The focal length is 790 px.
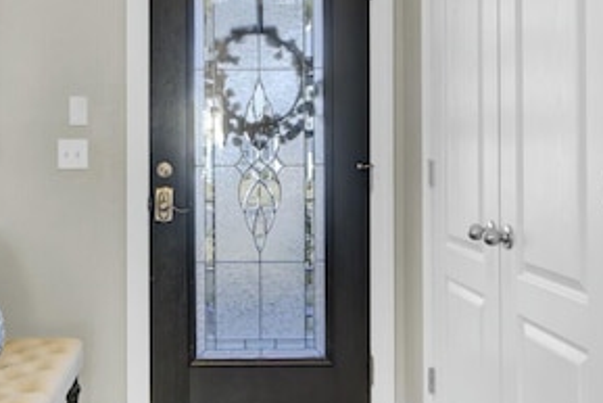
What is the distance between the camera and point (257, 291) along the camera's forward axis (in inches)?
132

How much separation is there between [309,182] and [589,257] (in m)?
1.64

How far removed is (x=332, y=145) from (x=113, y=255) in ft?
3.33

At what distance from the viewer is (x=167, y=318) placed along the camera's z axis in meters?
3.28

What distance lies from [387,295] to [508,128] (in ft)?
4.21

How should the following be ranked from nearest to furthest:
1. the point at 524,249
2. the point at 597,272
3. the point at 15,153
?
the point at 597,272
the point at 524,249
the point at 15,153

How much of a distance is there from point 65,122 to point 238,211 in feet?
2.65

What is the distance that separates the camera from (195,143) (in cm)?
327

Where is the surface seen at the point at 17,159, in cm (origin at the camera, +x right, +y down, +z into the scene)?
(-116, -17, 314)

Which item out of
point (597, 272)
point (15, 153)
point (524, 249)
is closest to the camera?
point (597, 272)

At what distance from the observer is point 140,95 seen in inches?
125

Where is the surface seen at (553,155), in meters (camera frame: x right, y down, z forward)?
(0.60, -0.11, 1.98)

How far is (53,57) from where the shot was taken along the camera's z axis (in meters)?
3.15

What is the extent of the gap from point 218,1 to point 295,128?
62 centimetres

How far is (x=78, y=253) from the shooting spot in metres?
3.20

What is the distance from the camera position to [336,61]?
10.8 ft

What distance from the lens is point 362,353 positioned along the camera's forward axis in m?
3.40

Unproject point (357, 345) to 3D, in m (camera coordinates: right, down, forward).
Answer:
(0.23, 0.60, 3.39)

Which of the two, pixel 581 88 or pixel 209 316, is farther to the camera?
pixel 209 316

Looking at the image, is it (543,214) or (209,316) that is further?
(209,316)

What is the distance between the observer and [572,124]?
6.15 ft

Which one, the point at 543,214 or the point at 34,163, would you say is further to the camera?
the point at 34,163

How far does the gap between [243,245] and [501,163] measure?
4.40ft
